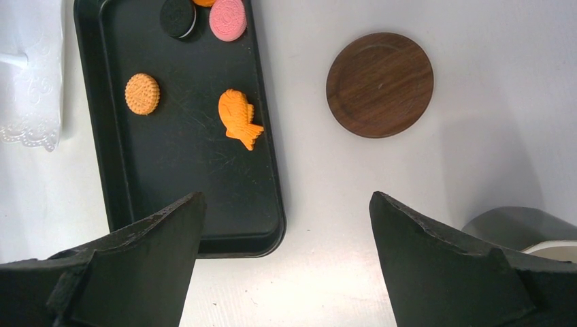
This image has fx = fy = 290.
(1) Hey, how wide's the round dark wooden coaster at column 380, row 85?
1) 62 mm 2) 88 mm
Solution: 2
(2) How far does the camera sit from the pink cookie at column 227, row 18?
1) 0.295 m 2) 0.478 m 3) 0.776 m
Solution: 1
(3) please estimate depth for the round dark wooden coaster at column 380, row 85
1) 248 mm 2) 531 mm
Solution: 1
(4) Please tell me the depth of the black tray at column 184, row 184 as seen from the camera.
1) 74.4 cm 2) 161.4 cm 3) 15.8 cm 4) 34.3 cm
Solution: 4
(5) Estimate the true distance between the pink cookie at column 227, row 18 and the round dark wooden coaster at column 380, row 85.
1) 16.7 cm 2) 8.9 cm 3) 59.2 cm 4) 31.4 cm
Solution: 1
